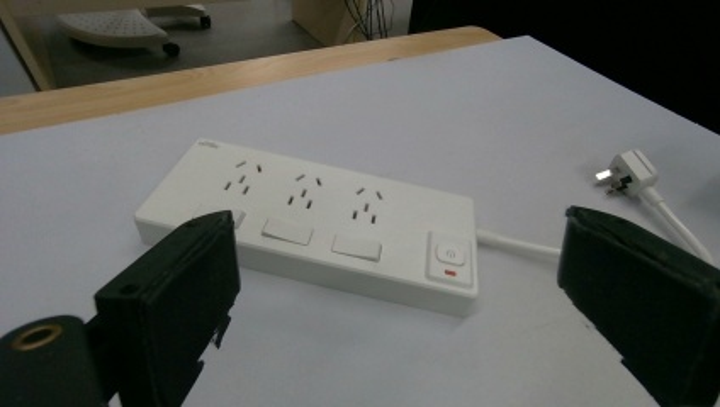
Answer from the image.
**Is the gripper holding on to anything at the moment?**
No, nothing

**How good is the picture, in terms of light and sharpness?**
The light is rather dim and the image looks a little soft and grainy, but the main objects are clear.

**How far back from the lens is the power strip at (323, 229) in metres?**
0.233 m

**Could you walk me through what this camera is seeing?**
A white power strip with three sets of sockets, rocker switches and a power button lies on a pale tabletop, with its cord leading to a plug on the right. Two black gripper fingers reach in from the bottom corners. Behind the table there is a wooden edge, some dark cables and part of a wheeled base on the floor.

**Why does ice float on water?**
Water expands as it freezes, so ice is less dense than liquid water.

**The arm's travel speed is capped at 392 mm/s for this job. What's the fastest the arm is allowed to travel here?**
392 mm/s

